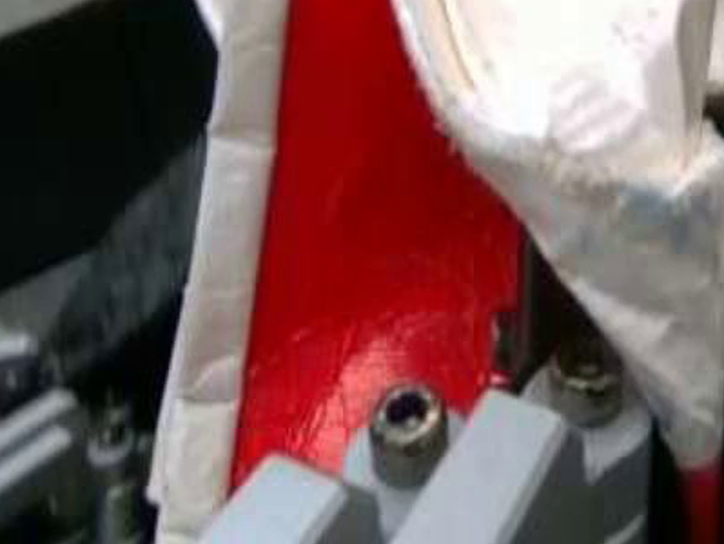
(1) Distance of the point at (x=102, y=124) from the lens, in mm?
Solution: 666mm
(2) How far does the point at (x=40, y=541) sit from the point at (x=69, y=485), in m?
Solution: 0.009m
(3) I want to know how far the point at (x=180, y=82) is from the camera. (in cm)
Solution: 68.5cm
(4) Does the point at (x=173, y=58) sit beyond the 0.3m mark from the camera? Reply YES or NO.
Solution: YES
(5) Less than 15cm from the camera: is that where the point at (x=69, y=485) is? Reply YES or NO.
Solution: NO
